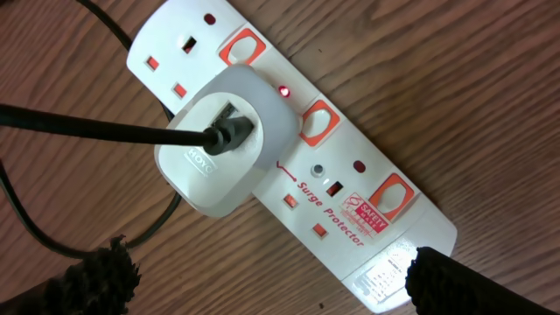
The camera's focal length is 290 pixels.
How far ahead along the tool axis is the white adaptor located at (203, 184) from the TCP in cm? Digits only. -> 3.6
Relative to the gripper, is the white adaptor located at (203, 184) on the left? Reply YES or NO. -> YES
